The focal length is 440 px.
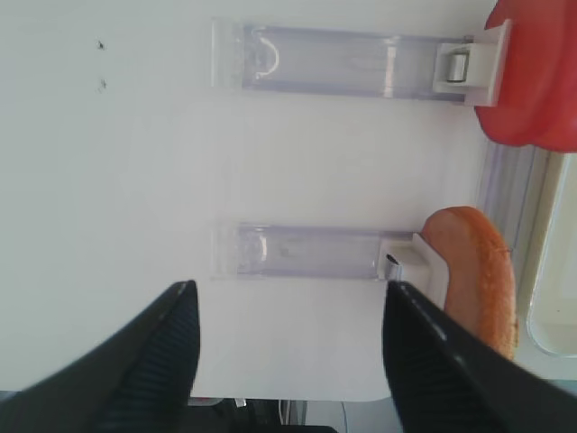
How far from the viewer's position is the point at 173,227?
0.896 feet

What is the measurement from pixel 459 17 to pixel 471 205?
0.11 meters

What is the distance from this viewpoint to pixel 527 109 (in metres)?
0.20

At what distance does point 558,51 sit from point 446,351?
0.15m

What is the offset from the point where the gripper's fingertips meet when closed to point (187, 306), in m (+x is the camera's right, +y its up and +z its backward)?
(-0.025, 0.002, 0.016)

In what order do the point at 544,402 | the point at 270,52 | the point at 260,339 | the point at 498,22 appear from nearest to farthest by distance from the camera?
the point at 544,402, the point at 498,22, the point at 270,52, the point at 260,339

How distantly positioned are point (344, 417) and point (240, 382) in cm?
9.2

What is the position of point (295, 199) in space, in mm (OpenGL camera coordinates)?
(3, -2, -273)

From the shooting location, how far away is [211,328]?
29.3cm

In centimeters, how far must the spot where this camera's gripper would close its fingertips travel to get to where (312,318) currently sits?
18.3

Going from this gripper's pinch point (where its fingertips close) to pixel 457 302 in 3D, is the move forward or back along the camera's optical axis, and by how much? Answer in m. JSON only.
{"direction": "forward", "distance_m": 0.093}

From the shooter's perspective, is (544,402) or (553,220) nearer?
(544,402)

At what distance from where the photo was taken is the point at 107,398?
6.6 centimetres

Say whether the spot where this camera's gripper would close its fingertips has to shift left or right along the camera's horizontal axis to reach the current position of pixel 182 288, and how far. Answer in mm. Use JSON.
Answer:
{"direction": "left", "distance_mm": 28}

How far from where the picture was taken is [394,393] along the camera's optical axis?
4.35 inches

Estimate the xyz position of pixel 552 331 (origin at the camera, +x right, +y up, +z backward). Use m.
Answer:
(0.176, -0.090, -0.298)

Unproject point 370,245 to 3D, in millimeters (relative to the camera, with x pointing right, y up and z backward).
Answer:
(51, -31, -281)

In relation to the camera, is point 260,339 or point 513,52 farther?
point 260,339

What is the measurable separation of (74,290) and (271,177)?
0.14 meters

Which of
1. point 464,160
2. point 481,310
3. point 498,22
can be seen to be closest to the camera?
point 481,310

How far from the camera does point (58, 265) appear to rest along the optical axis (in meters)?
0.28

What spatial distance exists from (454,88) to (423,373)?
0.20 meters

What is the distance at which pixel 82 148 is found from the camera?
10.14 inches

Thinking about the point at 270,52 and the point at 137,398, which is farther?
the point at 270,52

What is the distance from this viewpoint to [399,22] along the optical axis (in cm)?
24.8

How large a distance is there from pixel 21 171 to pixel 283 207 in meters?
0.15

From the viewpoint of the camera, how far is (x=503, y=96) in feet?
0.70
